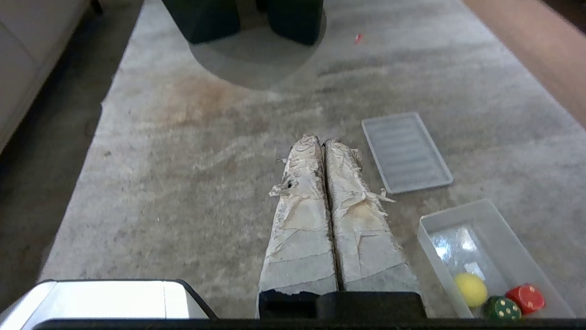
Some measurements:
<question>What's the straight distance from the yellow ball at (470, 289) over to the spot at (159, 222)? A rough figure will do.</question>
<answer>I'd say 30 inches.</answer>
<question>Compared with the yellow ball at (470, 289), is the spot at (454, 56) closer to the camera? (Y/N)</question>
<answer>N.</answer>
<question>The spot at (159, 222) or the green die at (503, 309): which one is nearer the camera?</question>
<answer>The green die at (503, 309) is nearer the lens.</answer>
